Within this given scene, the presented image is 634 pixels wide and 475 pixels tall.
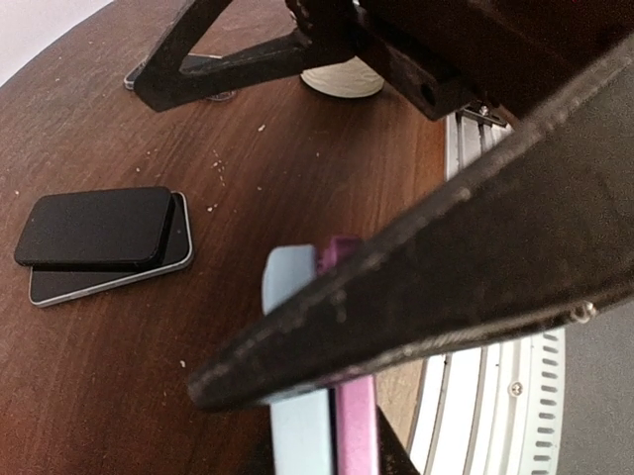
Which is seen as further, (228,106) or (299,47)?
(228,106)

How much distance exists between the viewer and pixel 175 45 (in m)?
0.082

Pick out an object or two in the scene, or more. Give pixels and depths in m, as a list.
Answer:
- pale blue phone (297, 425): 0.059 m
- pink phone case (355, 435): 0.060 m

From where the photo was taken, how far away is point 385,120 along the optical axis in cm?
33.2

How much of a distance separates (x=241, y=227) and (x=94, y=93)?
29.8 cm

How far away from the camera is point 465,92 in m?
0.086

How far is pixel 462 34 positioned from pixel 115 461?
0.267m

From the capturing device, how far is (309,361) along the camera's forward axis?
0.035 meters

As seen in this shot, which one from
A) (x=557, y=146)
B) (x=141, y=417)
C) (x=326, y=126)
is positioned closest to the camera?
(x=557, y=146)

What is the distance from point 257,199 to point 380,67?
0.178 m

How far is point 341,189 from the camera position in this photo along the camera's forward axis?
27.8cm

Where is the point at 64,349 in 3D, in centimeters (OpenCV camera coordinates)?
(-19.0, 7.4, 18.4)

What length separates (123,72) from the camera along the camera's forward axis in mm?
345

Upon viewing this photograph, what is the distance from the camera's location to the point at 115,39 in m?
0.397

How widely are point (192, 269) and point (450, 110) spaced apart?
20.0 cm

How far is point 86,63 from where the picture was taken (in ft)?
1.172

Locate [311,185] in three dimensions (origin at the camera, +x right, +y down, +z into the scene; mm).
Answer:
(-12, -52, 277)

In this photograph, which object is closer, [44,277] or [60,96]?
[44,277]
